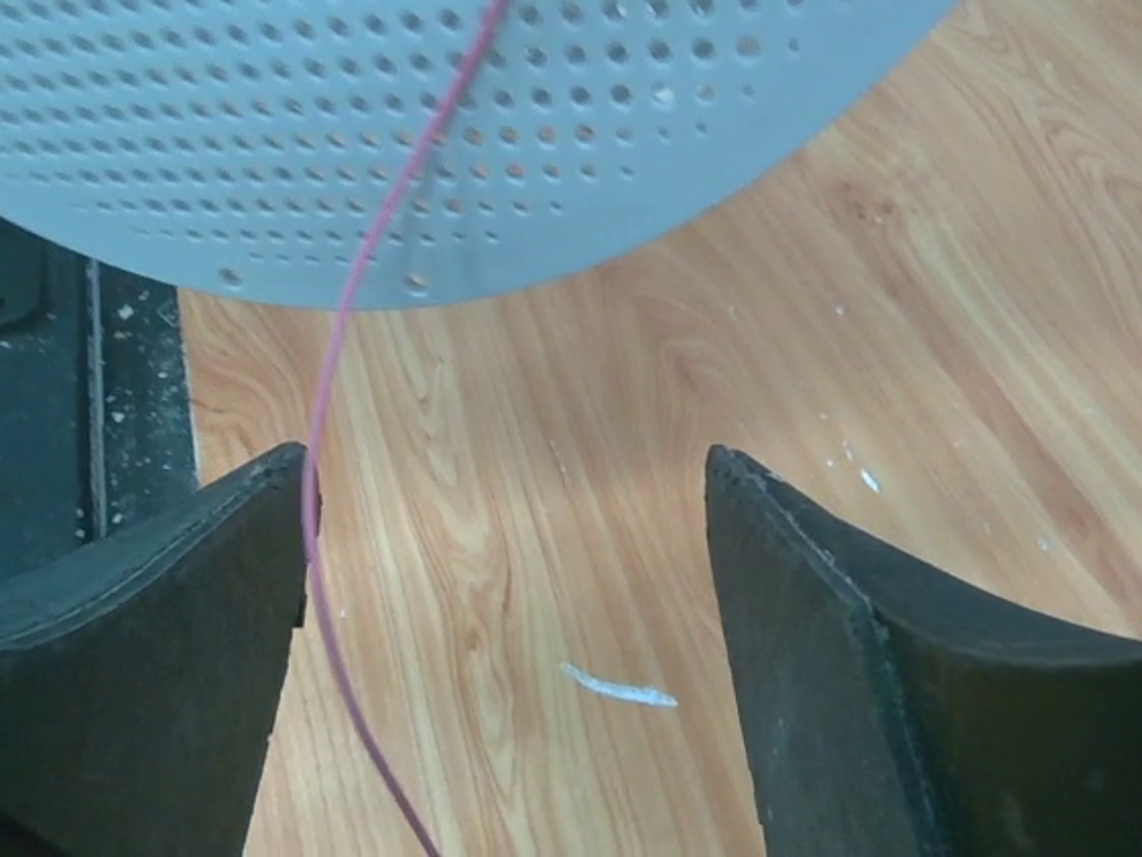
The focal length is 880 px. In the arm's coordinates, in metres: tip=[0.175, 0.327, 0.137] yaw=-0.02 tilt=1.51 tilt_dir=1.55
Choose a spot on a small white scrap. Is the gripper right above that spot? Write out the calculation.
Small white scrap: at (608, 689)
Where the gripper would land: (538, 688)
Offset right in the picture: about 0.020 m
Offset up in the picture: about 0.000 m
Picture right, in the arm's axes = (cos(yaw), sin(yaw)) = (cos(-0.02), sin(-0.02)) = (1.000, -0.020)
Picture up, in the arm's axes = (-sin(yaw), cos(yaw)) = (0.020, 1.000)
Move = offset right * picture right + offset up * picture up = 0.020 * (1.000, -0.020) + 0.000 * (0.020, 1.000) = (0.020, 0.000) m
Goal = tip + move = (0.175, 0.327) + (0.020, 0.000) = (0.195, 0.327) m
Length of the move = sqrt(0.020^2 + 0.000^2) = 0.02000 m
Lined up (within 0.02 m)? 0.02000 >= 0.02, so no
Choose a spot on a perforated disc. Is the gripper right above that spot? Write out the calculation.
Perforated disc: at (143, 55)
Where the gripper would land: (538, 688)
Offset right in the picture: about -0.038 m
Offset up in the picture: about 0.016 m
Picture right, in the arm's axes = (cos(yaw), sin(yaw)) = (cos(-0.02), sin(-0.02)) = (1.000, -0.020)
Picture up, in the arm's axes = (-sin(yaw), cos(yaw)) = (0.020, 1.000)
Move = offset right * picture right + offset up * picture up = -0.038 * (1.000, -0.020) + 0.016 * (0.020, 1.000) = (-0.038, 0.017) m
Goal = tip + move = (0.175, 0.327) + (-0.038, 0.017) = (0.137, 0.344) m
Length of the move = sqrt((-0.038)^2 + 0.017^2) = 0.042 m
Lined up (within 0.02 m)? 0.042 >= 0.02, so no
